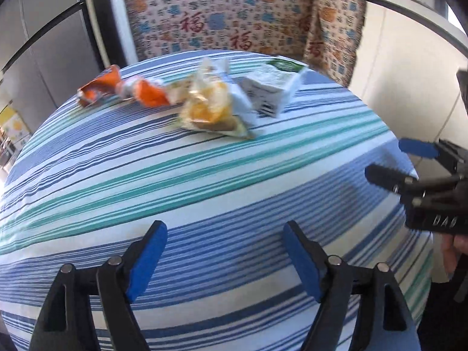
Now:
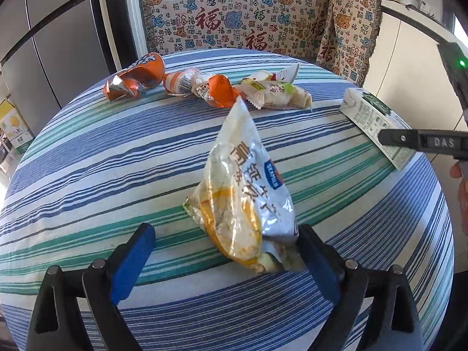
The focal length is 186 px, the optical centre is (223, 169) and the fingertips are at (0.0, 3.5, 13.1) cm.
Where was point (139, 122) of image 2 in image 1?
[95, 124]
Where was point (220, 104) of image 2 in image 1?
[147, 105]
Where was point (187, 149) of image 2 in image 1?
[117, 142]
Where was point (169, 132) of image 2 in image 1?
[111, 130]
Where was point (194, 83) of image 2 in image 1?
[132, 89]
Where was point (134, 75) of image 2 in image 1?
[93, 88]
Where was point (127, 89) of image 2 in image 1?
[87, 99]
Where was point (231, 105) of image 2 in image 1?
[158, 105]
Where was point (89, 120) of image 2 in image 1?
[63, 125]
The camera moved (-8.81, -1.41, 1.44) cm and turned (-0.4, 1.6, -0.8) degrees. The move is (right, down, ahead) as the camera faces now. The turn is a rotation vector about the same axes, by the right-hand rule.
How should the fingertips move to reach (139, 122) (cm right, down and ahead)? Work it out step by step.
Match in image 1: (95, 124)
Lens distortion: too large to triangulate
Estimated depth: about 18.5 cm
Right of the camera: about -9.3 cm
Down from the camera: about -5.3 cm
Offset = (right, down, depth) - fingertips = (-9.3, -5.3, 18.5) - (0.0, 3.5, 13.1) = (-9.3, -8.8, 5.4) cm
If I closed now, would that point be between the fingertips? no
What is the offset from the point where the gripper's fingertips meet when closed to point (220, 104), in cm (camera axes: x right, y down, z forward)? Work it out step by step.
Match in image 1: (147, 105)
Lens distortion: too large to triangulate
Estimated depth: about 17.5 cm
Right of the camera: about -0.4 cm
Down from the camera: about -6.5 cm
Offset = (right, down, depth) - fingertips = (-0.4, -6.5, 17.5) - (0.0, 3.5, 13.1) = (-0.4, -10.0, 4.4) cm
If I closed now, would that point be between the fingertips? no
